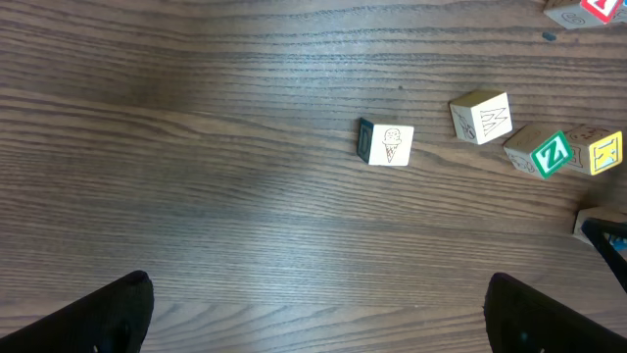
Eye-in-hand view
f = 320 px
What distance is the surface at (238, 93) from the camera at in inches? Just the number. 8.8
Relative to the camera, is the surface at (523, 84) farther off than the surface at (138, 72)? (Y/N) Y
The surface at (554, 22) is how far from the camera in inches? Just the number. 9.7
Depth reading at the surface at (522, 51) in inches? Just the number. 9.9
i need the depth for the surface at (91, 234)
Report lengths in inches. Just the number. 9.4
What depth does the camera see the surface at (27, 53) at in inches? Just the number. 7.6
Please estimate how far the surface at (522, 51) lies from the surface at (138, 72). Report lengths in inches. Just the number. 11.3
